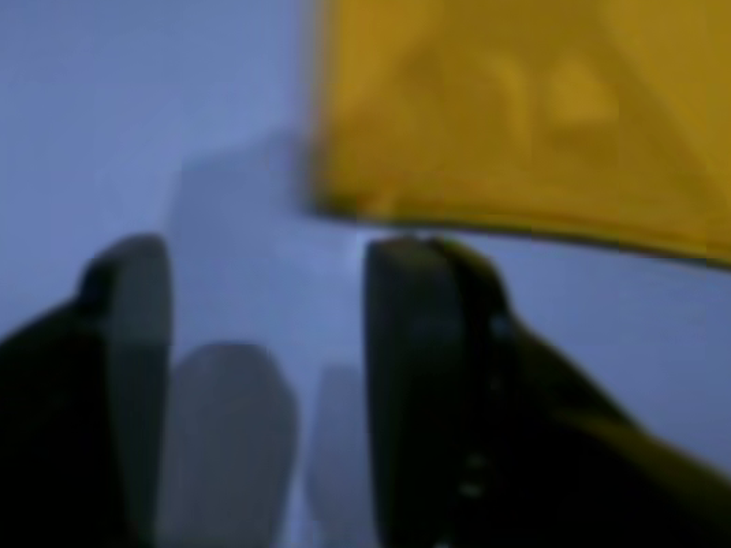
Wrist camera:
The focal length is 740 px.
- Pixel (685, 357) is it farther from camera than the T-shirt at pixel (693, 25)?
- Nope
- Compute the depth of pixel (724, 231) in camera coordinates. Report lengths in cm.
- 20.5 centimeters
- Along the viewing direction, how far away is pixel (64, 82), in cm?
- 14.7 centimeters
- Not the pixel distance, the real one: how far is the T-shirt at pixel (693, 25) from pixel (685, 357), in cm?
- 9.7 centimeters
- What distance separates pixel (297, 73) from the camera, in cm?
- 16.8 centimeters
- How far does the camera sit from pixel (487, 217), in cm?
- 17.7 centimeters
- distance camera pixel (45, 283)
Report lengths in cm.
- 13.4 centimeters
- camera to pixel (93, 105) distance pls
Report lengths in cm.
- 14.8 centimeters
